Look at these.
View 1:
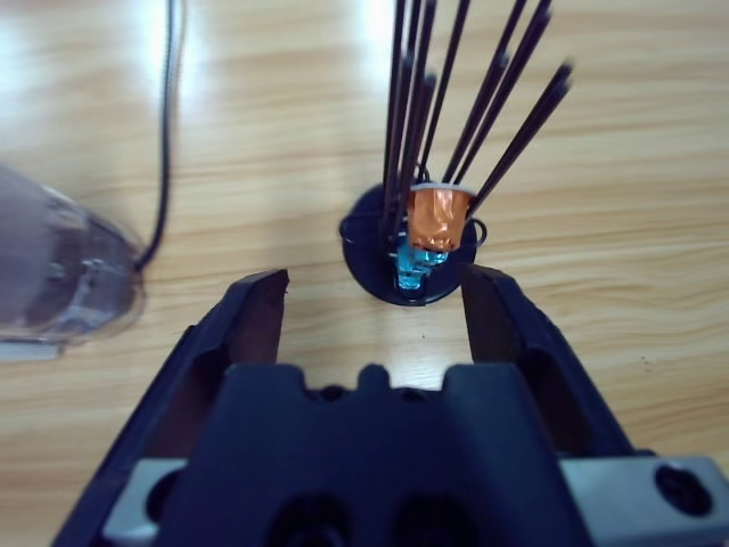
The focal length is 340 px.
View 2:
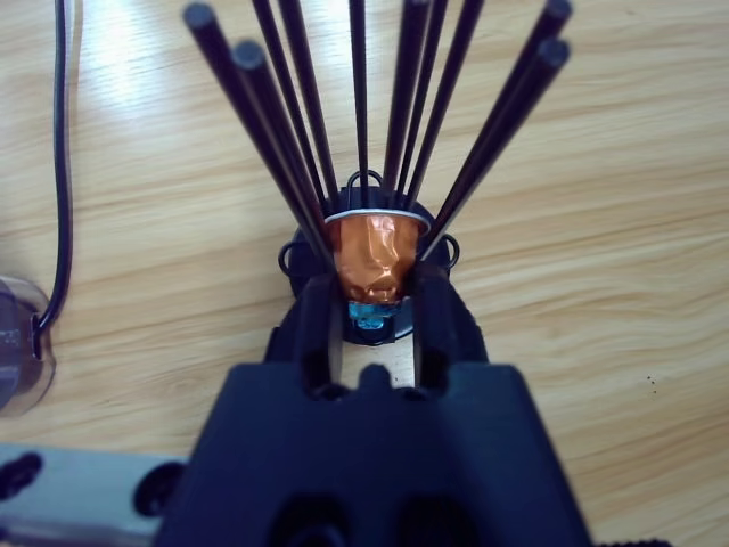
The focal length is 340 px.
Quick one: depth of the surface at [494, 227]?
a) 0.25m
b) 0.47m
a) 0.25m
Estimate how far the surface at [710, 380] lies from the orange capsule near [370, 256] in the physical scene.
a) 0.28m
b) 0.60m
a) 0.28m
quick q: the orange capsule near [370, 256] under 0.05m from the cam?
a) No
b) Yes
a) No
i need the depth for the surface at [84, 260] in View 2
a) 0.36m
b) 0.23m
b) 0.23m
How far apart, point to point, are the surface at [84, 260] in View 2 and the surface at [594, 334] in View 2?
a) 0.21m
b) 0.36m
b) 0.36m
